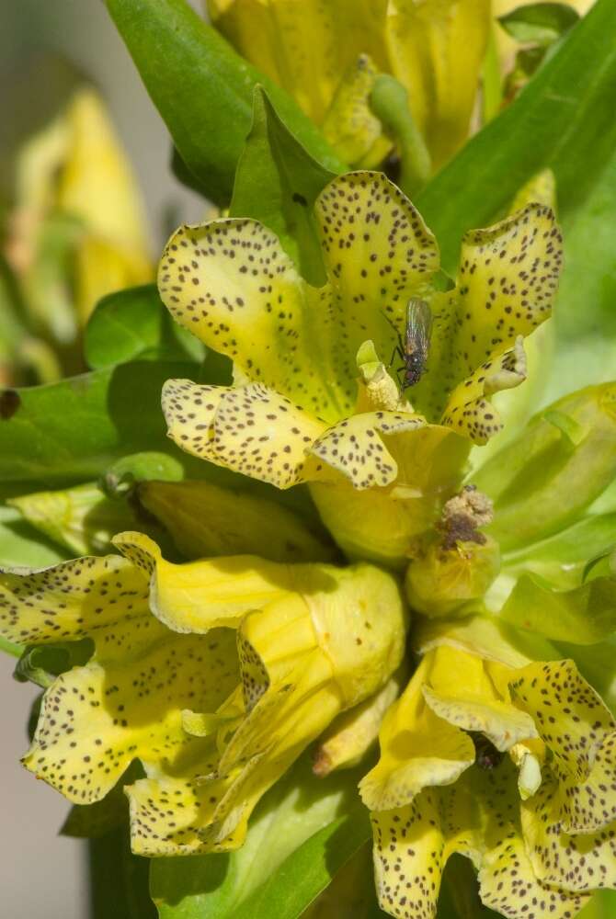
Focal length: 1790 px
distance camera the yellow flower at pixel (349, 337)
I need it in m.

0.123 metres

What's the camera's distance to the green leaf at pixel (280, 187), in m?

0.121 metres

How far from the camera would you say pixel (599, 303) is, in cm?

13.5 centimetres

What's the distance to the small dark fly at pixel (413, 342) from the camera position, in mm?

117 millimetres

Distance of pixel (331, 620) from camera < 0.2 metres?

yes

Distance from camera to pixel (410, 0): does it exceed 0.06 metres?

yes

